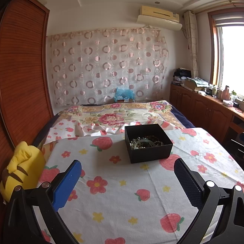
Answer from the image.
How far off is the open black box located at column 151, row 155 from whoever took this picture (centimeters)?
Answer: Roughly 31.5 cm.
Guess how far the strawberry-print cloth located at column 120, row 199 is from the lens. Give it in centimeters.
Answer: Maybe 22.3 cm.
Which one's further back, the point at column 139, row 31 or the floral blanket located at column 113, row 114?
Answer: The more distant is the point at column 139, row 31.
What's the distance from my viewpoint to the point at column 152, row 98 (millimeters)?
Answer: Close to 2231 mm.
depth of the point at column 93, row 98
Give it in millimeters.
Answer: I'd estimate 2125 mm.
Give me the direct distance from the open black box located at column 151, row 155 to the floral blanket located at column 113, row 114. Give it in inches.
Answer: About 40.2 in apart.
